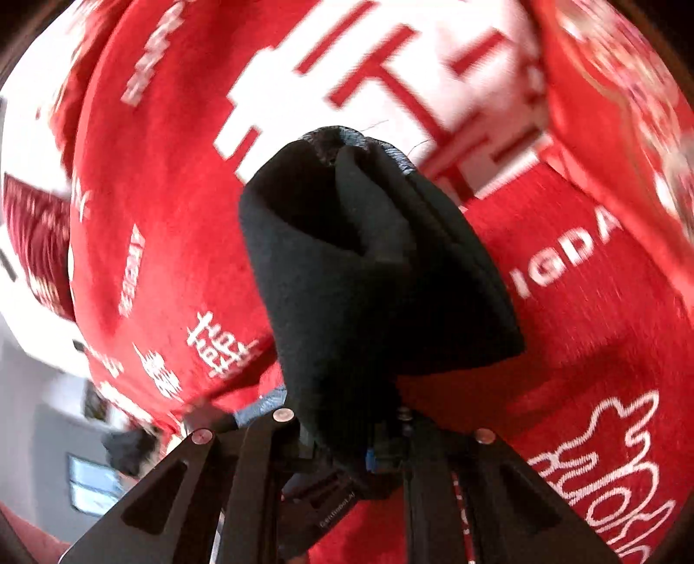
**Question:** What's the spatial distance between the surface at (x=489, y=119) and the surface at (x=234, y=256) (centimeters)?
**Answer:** 32.0 cm

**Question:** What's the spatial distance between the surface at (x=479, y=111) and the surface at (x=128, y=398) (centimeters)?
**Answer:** 162.8 cm

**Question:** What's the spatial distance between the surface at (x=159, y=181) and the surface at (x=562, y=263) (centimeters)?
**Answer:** 45.9 cm

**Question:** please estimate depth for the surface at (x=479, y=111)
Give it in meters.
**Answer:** 0.171 m

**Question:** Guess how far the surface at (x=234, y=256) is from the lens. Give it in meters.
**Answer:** 0.310 m

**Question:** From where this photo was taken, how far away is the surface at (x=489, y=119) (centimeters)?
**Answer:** 17.7 cm

